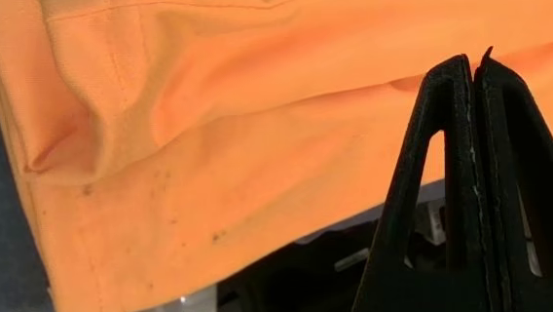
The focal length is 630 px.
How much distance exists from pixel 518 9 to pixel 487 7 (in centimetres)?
1.8

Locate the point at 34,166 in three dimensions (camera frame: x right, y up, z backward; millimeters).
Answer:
(-60, -2, -181)

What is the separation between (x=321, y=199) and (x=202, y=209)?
47mm

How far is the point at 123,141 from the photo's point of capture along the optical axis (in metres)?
0.175

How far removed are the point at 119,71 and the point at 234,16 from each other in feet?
0.110

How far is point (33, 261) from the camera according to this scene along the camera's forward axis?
0.760 ft

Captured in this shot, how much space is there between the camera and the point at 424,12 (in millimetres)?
209

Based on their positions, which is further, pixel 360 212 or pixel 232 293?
pixel 232 293

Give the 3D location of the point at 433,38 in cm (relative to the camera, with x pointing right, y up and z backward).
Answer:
(5.5, 4.1, -21.6)

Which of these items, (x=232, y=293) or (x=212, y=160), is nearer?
(x=212, y=160)

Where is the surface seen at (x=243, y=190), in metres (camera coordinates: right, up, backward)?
(-0.010, -0.012, -0.232)

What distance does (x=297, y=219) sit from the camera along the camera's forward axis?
0.832 feet

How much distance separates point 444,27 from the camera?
0.216 metres

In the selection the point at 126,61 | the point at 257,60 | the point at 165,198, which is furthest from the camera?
the point at 165,198

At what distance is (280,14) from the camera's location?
0.185 m

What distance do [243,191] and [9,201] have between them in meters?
0.070

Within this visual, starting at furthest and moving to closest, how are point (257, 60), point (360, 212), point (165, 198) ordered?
point (360, 212), point (165, 198), point (257, 60)

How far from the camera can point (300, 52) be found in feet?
0.640

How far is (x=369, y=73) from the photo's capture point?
0.696 feet

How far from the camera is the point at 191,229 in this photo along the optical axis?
23.1 cm

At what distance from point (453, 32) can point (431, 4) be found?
0.055ft

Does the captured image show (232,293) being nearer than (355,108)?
No

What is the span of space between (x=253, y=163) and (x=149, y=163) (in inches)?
1.38
